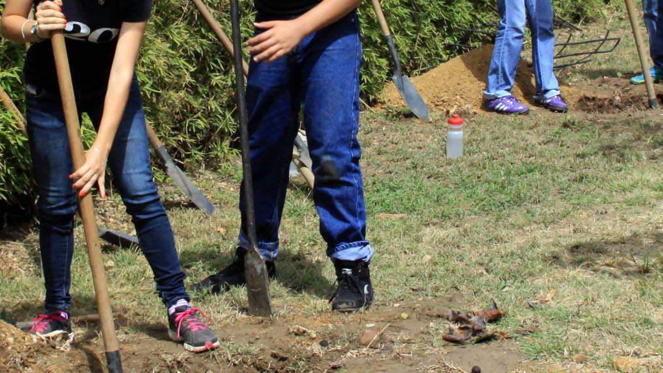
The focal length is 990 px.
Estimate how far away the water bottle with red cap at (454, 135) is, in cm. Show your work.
Endpoints: (455, 114), (454, 157)
True span ≈ 27.4 cm
Span in pixels = √((455 - 454)² + (157 - 114)²) = 43 px
Depth = focal length × true span / span in pixels = 990 × 27.4 / 43 = 630.8 cm
